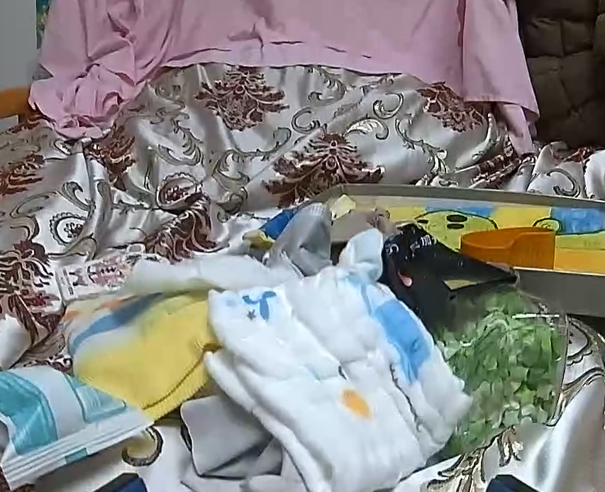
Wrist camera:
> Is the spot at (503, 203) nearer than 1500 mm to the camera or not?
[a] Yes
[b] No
a
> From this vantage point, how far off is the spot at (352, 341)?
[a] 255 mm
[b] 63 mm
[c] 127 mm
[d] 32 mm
a
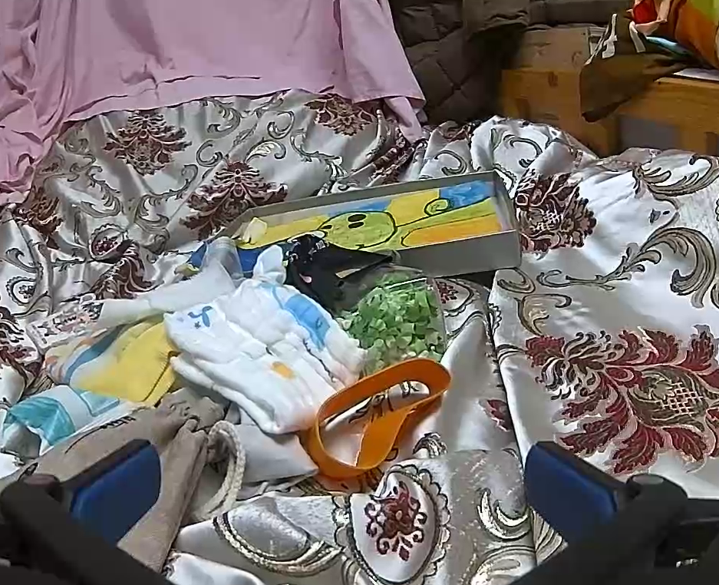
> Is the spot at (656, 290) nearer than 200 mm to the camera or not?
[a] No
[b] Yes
a
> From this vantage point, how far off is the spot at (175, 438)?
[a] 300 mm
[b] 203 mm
a
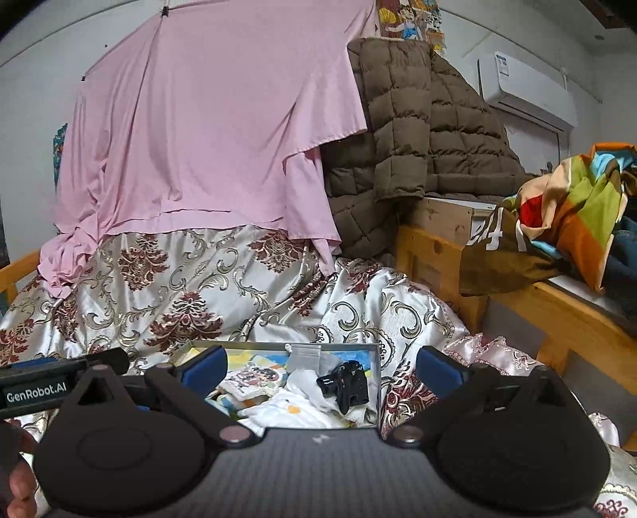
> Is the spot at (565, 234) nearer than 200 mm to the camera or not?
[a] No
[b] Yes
a
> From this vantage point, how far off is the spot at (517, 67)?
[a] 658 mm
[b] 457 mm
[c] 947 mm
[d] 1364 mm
c
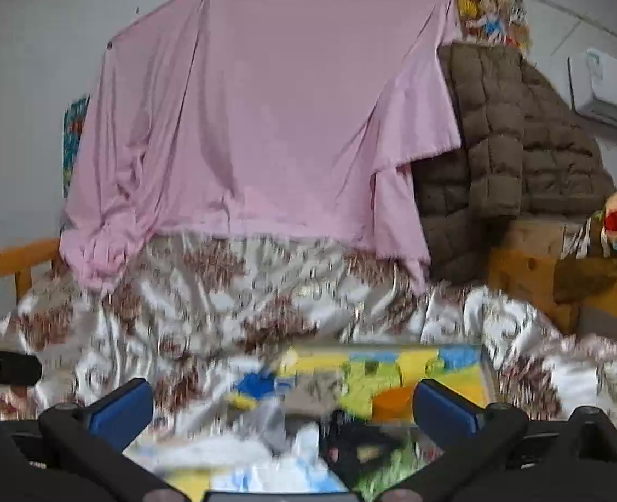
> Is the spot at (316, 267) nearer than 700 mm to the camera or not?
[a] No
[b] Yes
a
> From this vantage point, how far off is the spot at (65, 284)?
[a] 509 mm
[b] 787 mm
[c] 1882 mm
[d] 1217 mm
b
